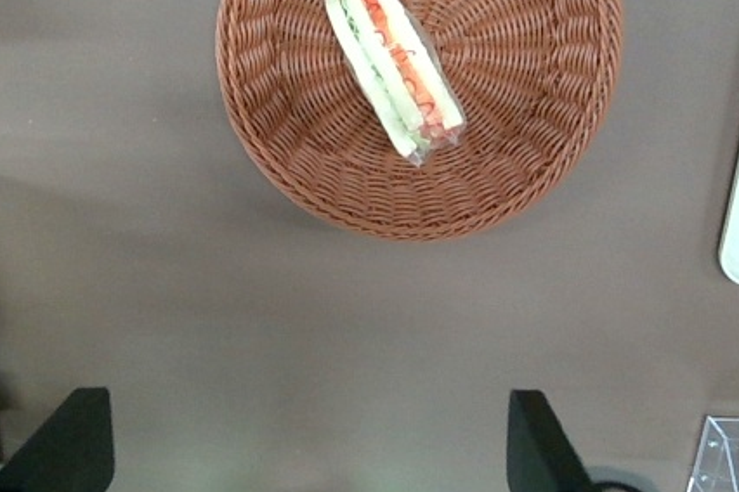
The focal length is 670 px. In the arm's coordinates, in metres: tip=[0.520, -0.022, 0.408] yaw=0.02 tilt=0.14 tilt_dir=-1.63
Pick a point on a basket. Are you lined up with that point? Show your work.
Basket: pixel (274, 106)
Where the gripper would land: (352, 102)
Gap right in the image ≈ -0.061 m
Gap up in the image ≈ -0.001 m
Image right, in the arm's axes = (cos(yaw), sin(yaw)) = (cos(0.02), sin(0.02)) = (1.000, 0.020)
Image up, in the arm's axes = (-sin(yaw), cos(yaw)) = (-0.020, 1.000)
Move = gap right × image right + gap up × image up = -0.061 × (1.000, 0.020) + (-0.001) × (-0.020, 1.000) = (-0.061, -0.002) m
Goal = tip + move = (0.520, -0.022) + (-0.061, -0.002) = (0.459, -0.024) m
Distance to move = √((-0.061)² + (-0.002)²) = 0.061 m
Lined up (within 0.02 m)? 0.061 ≥ 0.02, so no
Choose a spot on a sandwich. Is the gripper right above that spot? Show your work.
Sandwich: pixel (396, 64)
Where the gripper would land: (352, 102)
Gap right in the image ≈ 0.032 m
Gap up in the image ≈ 0.039 m
Image right, in the arm's axes = (cos(yaw), sin(yaw)) = (cos(0.02), sin(0.02)) = (1.000, 0.020)
Image up, in the arm's axes = (-sin(yaw), cos(yaw)) = (-0.020, 1.000)
Move = gap right × image right + gap up × image up = 0.032 × (1.000, 0.020) + 0.039 × (-0.020, 1.000) = (0.031, 0.040) m
Goal = tip + move = (0.520, -0.022) + (0.031, 0.040) = (0.551, 0.018) m
Distance to move = √(0.031² + 0.040²) = 0.051 m
Lined up (within 0.02 m)? 0.051 ≥ 0.02, so no
